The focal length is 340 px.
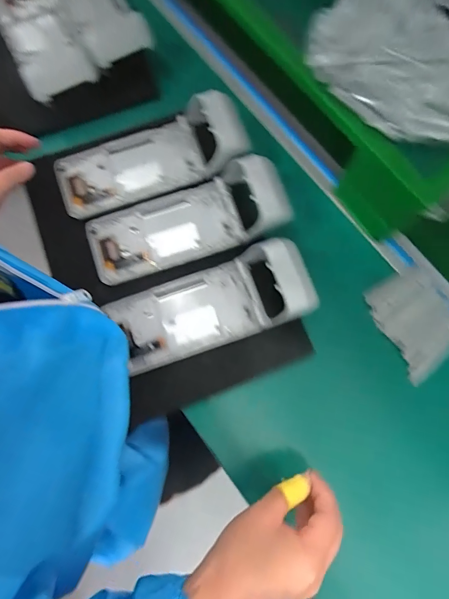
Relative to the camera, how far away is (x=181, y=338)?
1.232 feet

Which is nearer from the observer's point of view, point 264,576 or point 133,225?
point 264,576

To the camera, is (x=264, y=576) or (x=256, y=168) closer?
(x=264, y=576)

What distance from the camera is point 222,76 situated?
463 mm

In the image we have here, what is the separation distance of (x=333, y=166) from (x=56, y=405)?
16.15 inches

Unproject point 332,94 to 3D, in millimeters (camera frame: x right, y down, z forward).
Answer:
(104, -197, 331)

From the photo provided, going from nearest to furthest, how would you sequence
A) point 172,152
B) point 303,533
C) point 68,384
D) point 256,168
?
point 68,384 → point 303,533 → point 256,168 → point 172,152

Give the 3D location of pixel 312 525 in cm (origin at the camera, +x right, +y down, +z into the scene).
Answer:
(6.8, 17.5, 26.7)

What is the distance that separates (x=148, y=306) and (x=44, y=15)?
445 millimetres

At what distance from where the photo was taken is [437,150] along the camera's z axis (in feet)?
1.054

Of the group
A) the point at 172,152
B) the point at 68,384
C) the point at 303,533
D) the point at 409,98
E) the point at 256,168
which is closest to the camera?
the point at 68,384

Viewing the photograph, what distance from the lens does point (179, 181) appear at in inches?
16.39

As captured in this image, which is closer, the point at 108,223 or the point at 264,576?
the point at 264,576

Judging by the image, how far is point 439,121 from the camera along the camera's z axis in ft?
1.001

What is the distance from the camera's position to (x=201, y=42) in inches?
18.75

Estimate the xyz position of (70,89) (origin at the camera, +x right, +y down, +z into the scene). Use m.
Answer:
(-0.189, -0.258, 0.422)

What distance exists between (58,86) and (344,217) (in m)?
0.385

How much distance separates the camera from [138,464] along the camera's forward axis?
14.83 inches

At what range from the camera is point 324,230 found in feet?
1.359

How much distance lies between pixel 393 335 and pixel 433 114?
8.69 inches

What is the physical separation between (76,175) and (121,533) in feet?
1.398

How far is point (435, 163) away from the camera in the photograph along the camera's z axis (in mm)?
325

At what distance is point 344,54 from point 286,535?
402 mm
